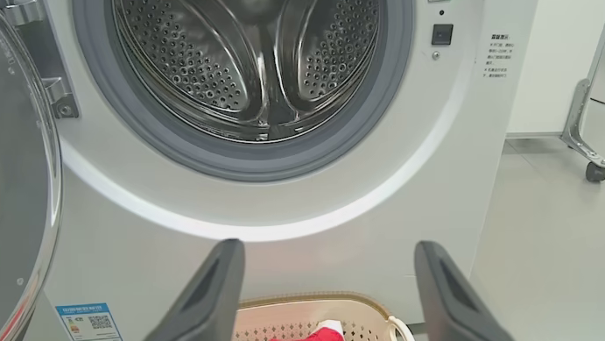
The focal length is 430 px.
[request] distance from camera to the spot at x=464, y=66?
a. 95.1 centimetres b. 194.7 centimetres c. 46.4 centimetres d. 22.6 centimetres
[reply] c.
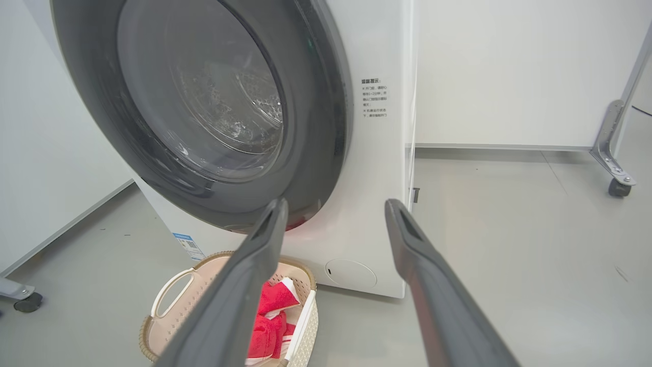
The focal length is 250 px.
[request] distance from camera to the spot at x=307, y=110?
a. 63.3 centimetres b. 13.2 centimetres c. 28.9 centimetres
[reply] c.
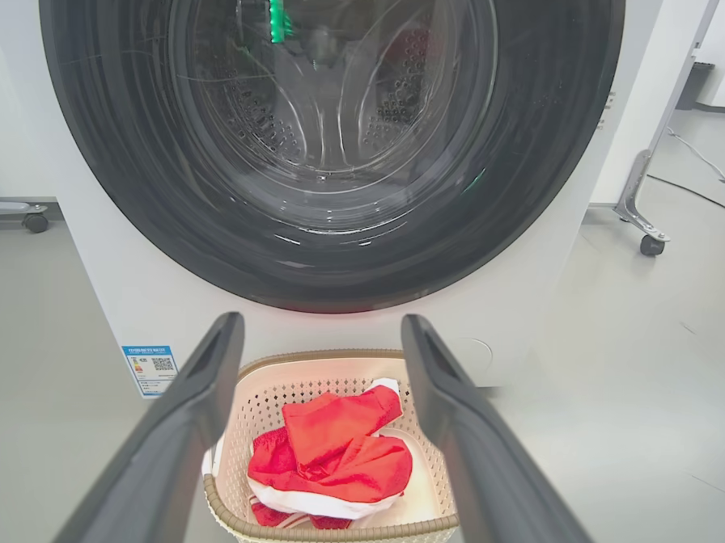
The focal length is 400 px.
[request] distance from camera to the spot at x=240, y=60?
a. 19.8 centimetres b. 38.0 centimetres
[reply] b.
